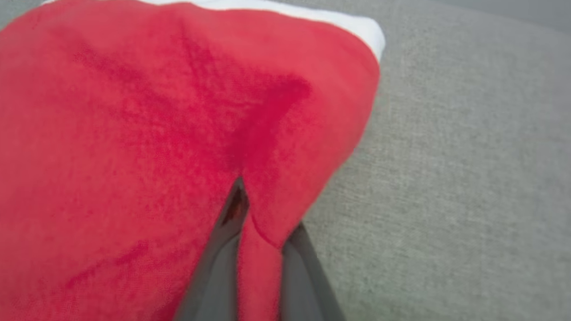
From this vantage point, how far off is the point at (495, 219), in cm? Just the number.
12.7

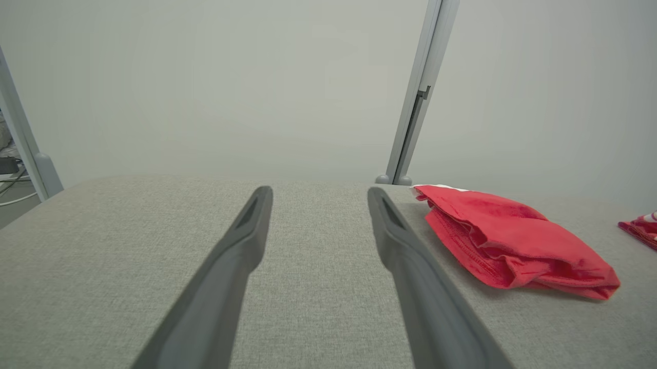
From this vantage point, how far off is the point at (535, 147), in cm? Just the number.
73.6

